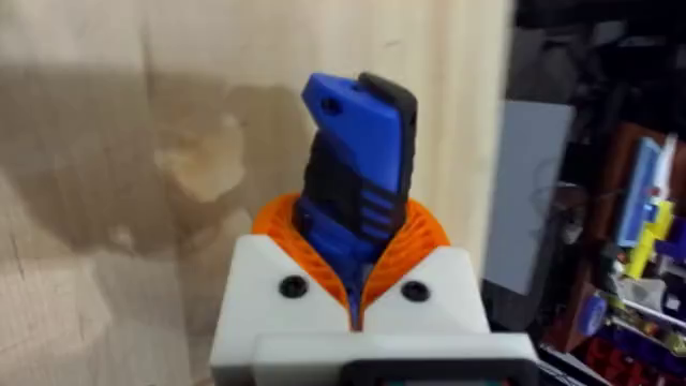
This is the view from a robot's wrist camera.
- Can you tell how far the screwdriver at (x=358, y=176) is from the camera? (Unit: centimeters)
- That's 16.6 centimeters.
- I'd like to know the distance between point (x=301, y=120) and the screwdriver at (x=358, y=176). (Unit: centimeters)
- roughly 9.2 centimeters
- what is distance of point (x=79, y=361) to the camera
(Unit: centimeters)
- Close to 18.9 centimeters.
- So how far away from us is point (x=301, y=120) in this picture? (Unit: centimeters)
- Looks like 24.4 centimeters.
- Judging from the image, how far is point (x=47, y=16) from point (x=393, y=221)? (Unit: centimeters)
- approx 16.4 centimeters
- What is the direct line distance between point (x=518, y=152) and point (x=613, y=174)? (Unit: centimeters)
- That's roughly 28.2 centimeters.
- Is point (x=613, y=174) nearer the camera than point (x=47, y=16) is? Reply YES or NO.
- NO
